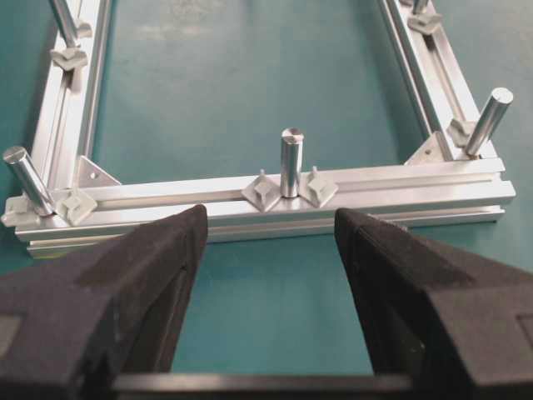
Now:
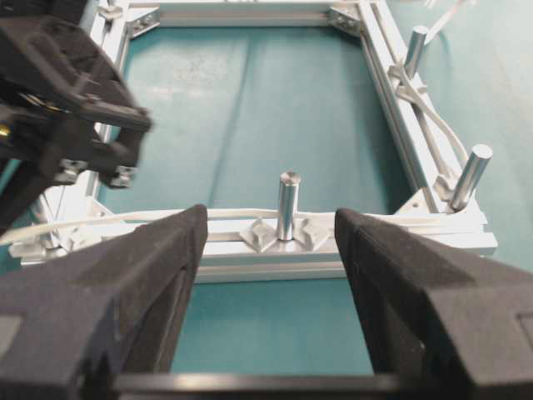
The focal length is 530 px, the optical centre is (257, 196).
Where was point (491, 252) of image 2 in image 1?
[509, 201]
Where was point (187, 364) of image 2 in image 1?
[194, 333]
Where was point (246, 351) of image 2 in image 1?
[253, 313]
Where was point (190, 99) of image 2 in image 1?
[184, 38]
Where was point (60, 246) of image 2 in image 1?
[54, 212]
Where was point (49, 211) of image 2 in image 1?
[38, 177]
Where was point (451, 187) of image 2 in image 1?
[467, 132]
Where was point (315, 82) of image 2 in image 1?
[318, 12]
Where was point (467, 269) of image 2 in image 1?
on the gripper
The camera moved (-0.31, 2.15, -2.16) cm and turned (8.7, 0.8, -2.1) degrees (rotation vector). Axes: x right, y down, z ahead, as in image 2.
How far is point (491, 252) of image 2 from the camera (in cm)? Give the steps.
In image 1: (509, 201)
Lens distortion: small
Without the rotation = (509, 201) rotated by (-8.7, -0.8, 2.1) degrees = (502, 291)
Disparity in y = 291 − 252 = 39 px
Pixels from centre = 291 − 196 = 95 px
Depth = (focal length × move down − pixels from centre × move ahead) ÷ disparity = (530 × 2.15 − 95 × (-2.16)) ÷ 39 = (1139.5 − (-205.2)) ÷ 39 = 1344.7 ÷ 39 = 34.5 cm
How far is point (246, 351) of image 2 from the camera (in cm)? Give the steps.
In image 1: (253, 313)
Lens distortion: small
Without the rotation = (253, 313) rotated by (-8.7, -0.8, 2.1) degrees = (239, 401)
Disparity in y = 401 − 351 = 50 px
Pixels from centre = 401 − 196 = 205 px
Depth = (focal length × move down − pixels from centre × move ahead) ÷ disparity = (530 × 2.15 − 205 × (-2.16)) ÷ 50 = (1139.5 − (-442.8)) ÷ 50 = 1582.3 ÷ 50 = 31.6 cm
